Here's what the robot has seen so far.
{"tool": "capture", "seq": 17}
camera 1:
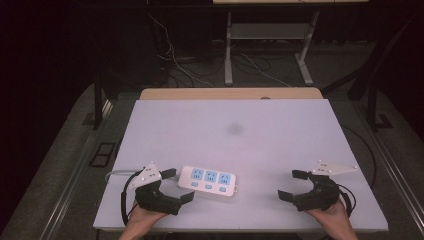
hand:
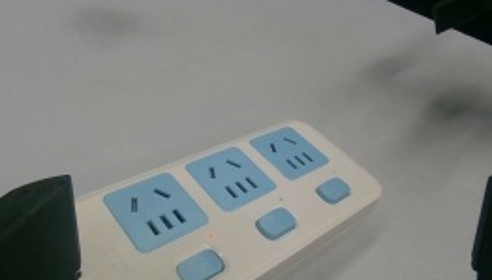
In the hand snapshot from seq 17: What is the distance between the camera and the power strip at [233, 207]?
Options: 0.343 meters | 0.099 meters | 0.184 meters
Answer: 0.184 meters
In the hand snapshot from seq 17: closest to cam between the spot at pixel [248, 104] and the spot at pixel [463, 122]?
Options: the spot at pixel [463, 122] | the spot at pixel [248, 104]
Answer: the spot at pixel [248, 104]
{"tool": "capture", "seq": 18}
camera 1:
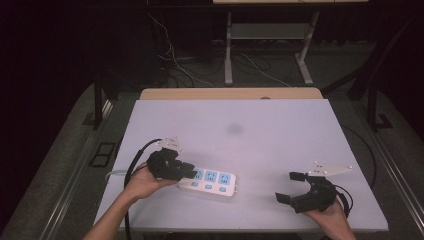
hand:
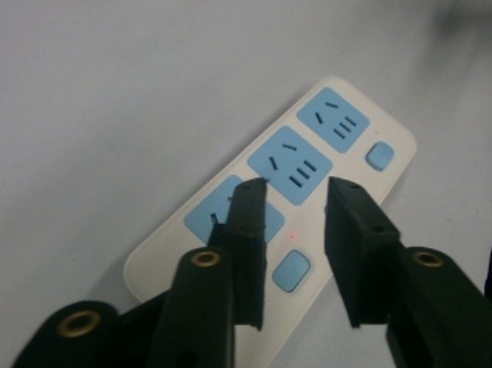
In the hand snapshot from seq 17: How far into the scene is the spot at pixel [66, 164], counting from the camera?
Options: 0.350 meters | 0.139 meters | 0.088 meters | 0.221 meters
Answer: 0.221 meters
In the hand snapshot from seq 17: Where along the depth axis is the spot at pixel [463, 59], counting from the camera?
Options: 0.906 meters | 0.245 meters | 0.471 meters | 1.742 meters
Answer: 0.471 meters
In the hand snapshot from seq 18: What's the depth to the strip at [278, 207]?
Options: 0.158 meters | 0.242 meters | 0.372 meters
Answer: 0.158 meters
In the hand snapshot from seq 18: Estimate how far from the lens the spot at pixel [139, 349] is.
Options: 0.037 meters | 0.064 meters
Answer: 0.064 meters
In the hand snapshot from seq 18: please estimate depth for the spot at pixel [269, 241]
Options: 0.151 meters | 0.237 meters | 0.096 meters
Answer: 0.151 meters
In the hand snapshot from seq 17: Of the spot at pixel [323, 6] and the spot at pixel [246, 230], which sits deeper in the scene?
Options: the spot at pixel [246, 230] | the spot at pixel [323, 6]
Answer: the spot at pixel [323, 6]
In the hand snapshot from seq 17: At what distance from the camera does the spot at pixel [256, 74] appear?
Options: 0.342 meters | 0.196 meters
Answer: 0.342 meters
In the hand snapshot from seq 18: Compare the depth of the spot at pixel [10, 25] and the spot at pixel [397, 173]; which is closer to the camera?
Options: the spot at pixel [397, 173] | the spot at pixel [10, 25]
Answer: the spot at pixel [397, 173]
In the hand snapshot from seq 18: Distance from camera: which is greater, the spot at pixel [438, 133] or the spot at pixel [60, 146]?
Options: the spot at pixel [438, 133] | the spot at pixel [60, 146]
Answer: the spot at pixel [438, 133]
